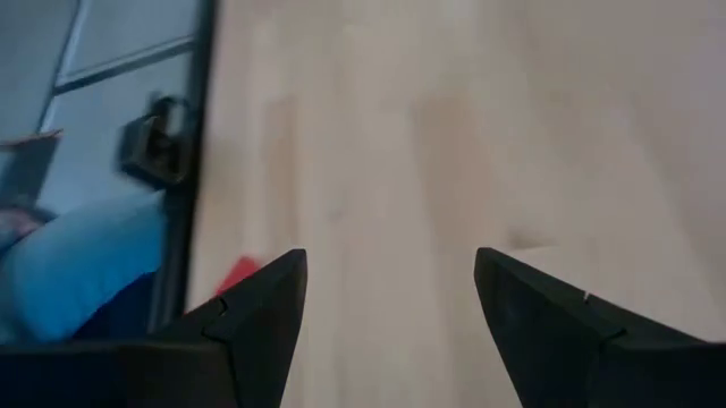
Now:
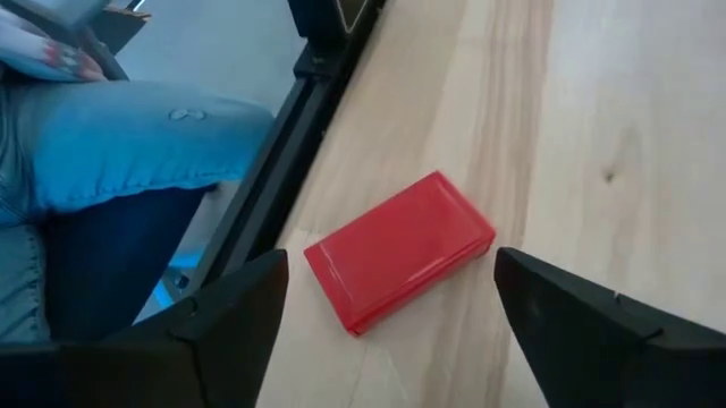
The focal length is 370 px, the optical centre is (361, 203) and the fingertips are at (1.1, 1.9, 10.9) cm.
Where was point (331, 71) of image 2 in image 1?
[181, 207]
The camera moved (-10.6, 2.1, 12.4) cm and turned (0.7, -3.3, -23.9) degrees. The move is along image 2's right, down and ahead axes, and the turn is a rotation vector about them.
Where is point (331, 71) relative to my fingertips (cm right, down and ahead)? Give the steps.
In image 1: (181, 207)
Lens distortion: small
Without the rotation = (181, 207) rotated by (-0.7, 3.3, 23.9) degrees = (219, 144)
Disparity in x = 219 − 331 = -112 px
Pixels from centre = 219 − 361 = -142 px
Depth = (focal length × move right − pixels from centre × move ahead) ÷ disparity = (370 × (-10.6) − (-142) × 12.4) ÷ (-112) = (-3922 − (-1760.8)) ÷ (-112) = -2161.2 ÷ (-112) = 19.3 cm
Right of the camera = (x − centre x) × depth ÷ focal length = (331 − 361) × 19.3 ÷ 370 = -1.6 cm
Down from the camera = (y − centre y) × depth ÷ focal length = (71 − 203) × 19.3 ÷ 370 = -6.9 cm
From the fingertips = (right, down, depth) − fingertips = (-1.6, -6.9, 19.3) − (1.1, 1.9, 10.9) = (-2.7, -8.8, 8.4) cm
Between the fingers? no
